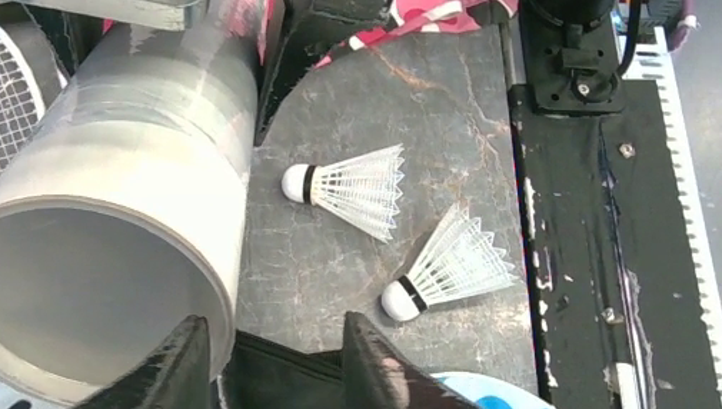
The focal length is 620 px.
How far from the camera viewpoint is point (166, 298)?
14.8 centimetres

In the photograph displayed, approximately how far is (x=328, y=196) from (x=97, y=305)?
0.268 m

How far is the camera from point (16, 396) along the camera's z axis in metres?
0.321

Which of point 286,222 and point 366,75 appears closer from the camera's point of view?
point 286,222

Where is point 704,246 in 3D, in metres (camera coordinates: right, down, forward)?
(0.240, 0.031, 0.466)

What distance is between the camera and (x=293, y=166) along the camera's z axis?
0.419 metres

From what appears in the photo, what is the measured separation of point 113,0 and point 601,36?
46.8 cm

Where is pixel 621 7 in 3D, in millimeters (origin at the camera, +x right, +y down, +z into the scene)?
(208, -158, 542)

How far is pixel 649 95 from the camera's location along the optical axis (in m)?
0.506

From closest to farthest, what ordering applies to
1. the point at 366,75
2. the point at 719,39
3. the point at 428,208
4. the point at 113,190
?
the point at 113,190 < the point at 428,208 < the point at 366,75 < the point at 719,39

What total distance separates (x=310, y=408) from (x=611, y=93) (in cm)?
32.4

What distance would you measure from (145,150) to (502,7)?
1.407 feet

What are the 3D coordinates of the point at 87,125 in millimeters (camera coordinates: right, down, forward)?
(-66, -19, 145)

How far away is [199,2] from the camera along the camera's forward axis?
0.380ft

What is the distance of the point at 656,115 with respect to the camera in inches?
19.67

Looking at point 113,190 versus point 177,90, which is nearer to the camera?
point 113,190

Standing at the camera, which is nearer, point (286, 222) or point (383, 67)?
point (286, 222)

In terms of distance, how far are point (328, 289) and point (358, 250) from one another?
3.5 centimetres

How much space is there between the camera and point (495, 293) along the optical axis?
432mm

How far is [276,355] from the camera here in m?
0.361

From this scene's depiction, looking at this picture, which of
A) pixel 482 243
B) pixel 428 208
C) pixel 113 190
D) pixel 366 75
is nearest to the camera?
pixel 113 190

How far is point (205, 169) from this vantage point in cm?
15.0

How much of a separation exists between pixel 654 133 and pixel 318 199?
0.262 m
